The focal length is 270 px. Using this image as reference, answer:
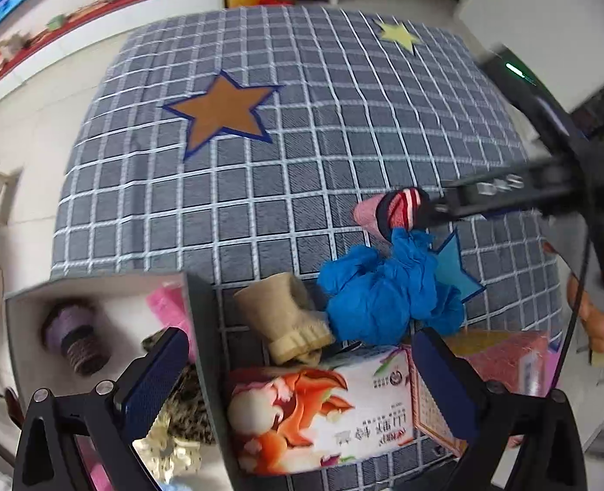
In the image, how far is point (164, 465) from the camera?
0.160m

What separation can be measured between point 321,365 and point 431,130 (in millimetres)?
335

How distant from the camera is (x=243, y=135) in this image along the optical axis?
0.288 m

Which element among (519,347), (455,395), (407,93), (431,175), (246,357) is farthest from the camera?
(407,93)

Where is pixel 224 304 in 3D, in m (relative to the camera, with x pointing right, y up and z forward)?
(-0.075, -0.057, 0.247)

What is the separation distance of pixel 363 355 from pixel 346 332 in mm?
26

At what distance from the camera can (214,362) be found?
0.589 ft

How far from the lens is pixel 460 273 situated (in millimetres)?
282

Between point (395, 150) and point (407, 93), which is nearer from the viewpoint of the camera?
point (395, 150)

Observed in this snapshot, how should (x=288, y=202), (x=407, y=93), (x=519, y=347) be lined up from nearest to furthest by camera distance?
(x=519, y=347) → (x=288, y=202) → (x=407, y=93)

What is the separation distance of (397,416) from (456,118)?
416 mm

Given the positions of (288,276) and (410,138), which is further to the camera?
(410,138)

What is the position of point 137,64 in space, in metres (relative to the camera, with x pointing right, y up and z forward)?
(-0.261, 0.293, 0.293)

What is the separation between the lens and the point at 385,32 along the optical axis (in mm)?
374

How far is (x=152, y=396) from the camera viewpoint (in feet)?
0.240

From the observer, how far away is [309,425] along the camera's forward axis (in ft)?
0.556

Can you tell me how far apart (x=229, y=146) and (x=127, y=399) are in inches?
10.90

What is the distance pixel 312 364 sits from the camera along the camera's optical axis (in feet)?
0.680

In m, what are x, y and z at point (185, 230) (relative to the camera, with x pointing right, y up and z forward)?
(-0.121, 0.016, 0.258)

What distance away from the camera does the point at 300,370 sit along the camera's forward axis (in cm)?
19.4

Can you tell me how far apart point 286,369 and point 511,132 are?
529 mm

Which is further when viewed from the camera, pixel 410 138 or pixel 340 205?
pixel 410 138

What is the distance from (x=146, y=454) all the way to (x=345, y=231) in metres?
0.305
